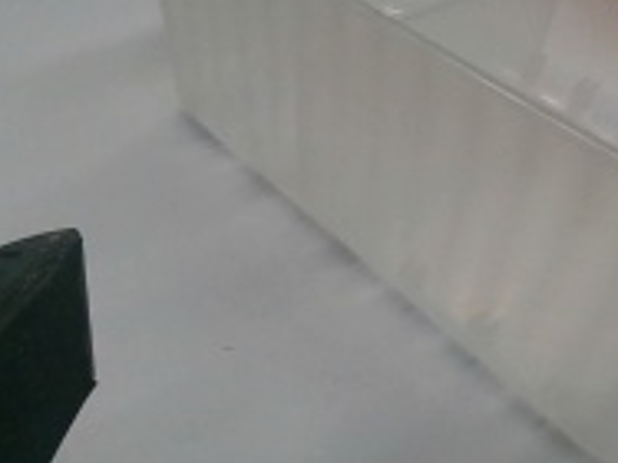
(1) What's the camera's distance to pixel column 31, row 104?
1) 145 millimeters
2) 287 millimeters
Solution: 2)
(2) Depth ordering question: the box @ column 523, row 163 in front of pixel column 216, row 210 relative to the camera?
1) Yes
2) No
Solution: 1)
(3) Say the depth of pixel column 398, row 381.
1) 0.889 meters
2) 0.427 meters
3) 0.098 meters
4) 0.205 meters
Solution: 4)
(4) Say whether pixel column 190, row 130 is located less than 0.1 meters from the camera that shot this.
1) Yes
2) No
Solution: 2)
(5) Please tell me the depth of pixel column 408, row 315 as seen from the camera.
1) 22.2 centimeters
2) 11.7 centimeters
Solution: 1)
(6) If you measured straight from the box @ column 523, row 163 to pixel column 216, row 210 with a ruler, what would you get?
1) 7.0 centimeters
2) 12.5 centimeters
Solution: 2)
